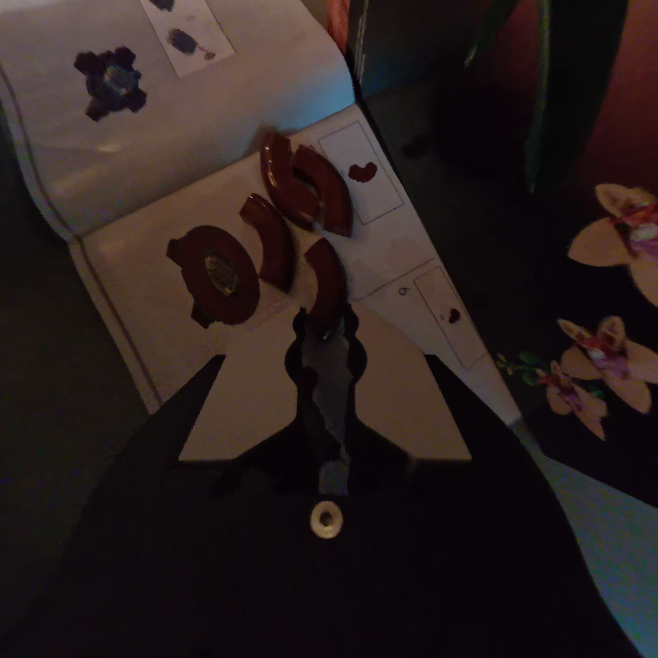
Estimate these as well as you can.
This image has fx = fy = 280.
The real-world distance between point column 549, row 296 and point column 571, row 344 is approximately 1.8 cm.
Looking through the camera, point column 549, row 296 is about 9.5 cm away.
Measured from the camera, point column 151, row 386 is 14.3 cm away.
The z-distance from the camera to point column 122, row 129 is 15.0 cm.
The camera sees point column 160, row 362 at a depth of 14.5 cm.
